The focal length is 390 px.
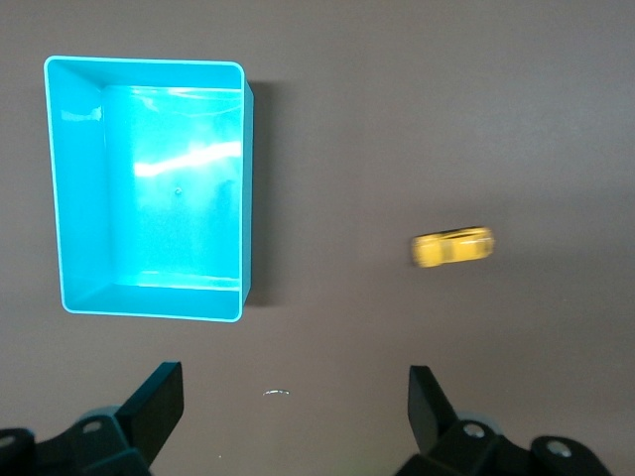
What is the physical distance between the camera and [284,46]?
1.759 feet

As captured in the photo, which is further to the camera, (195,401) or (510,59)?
(195,401)

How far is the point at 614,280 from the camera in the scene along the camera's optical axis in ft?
1.91

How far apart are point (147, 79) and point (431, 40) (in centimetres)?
39.3

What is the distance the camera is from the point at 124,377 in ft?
2.08

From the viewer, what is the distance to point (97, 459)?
87 mm

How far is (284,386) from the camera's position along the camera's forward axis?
0.63 meters

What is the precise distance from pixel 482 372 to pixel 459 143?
14.28 inches

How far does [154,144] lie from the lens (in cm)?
56.5

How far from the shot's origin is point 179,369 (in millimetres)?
153

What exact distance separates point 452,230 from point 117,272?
52.2cm

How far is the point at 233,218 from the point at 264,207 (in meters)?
0.05

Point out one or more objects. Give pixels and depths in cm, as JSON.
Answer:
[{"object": "teal bin", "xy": [150, 189], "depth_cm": 57.8}]

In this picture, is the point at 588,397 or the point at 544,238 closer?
the point at 544,238

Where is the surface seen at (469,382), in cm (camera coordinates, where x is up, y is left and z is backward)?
(-22.7, -24.1, -61.9)

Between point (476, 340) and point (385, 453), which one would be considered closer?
point (476, 340)

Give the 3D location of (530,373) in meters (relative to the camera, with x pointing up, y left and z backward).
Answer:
(-0.211, -0.337, -0.613)

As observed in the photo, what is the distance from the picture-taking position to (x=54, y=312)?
0.62m
